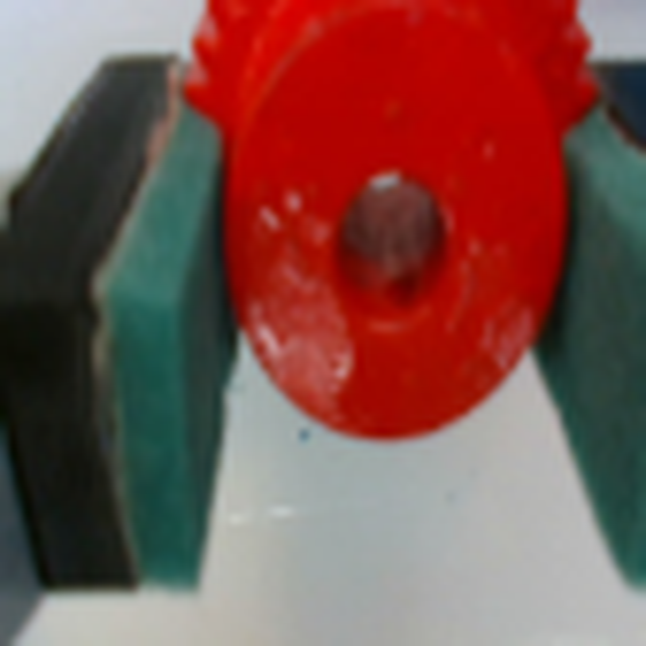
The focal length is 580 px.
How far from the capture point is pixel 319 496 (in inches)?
13.21

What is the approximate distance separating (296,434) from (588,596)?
0.854 ft

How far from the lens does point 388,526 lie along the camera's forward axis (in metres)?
0.346

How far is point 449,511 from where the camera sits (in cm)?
34.7

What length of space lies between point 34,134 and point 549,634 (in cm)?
48.3

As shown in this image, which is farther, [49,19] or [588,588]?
[588,588]

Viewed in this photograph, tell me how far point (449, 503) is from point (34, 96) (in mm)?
336

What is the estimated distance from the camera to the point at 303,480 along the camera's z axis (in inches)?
13.03

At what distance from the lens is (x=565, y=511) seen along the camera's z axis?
356 millimetres

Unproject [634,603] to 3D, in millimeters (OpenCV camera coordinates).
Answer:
(234, 214, 388)

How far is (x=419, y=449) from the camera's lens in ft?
1.078

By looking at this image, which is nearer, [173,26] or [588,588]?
[173,26]

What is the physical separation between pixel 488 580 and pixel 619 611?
125 millimetres

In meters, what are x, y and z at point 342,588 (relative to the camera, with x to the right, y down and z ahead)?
(0.010, 0.173, 0.359)

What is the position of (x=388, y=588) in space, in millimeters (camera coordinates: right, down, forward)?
(41, 175, 361)

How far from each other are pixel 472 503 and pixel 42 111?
33.9cm

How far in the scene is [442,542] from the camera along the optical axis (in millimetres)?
353

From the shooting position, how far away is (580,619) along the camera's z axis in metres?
0.391

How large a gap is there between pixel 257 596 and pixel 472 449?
170 millimetres

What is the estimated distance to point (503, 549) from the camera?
0.360 meters
